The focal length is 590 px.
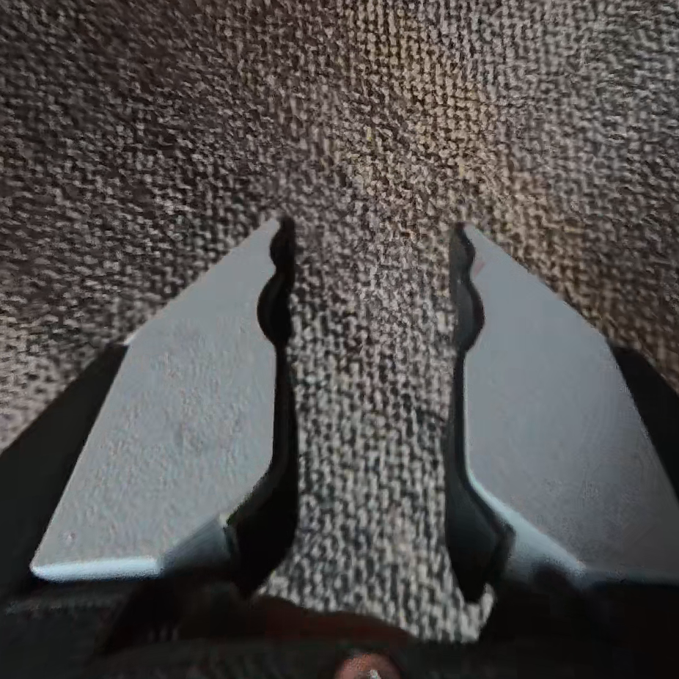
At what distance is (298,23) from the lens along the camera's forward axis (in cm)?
34.1

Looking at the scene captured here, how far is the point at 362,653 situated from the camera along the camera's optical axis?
0.185ft

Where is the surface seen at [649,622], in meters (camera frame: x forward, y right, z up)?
(0.060, 0.031, -0.027)

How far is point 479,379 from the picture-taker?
0.088 metres

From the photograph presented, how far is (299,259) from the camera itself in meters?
0.336

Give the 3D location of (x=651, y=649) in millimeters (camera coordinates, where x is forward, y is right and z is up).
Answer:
(58, 30, -29)

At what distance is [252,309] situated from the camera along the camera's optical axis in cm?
10.2

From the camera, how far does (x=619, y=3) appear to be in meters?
0.317

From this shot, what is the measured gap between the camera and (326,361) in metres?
0.332

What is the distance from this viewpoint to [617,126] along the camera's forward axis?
31.5cm

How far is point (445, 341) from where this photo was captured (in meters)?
0.324
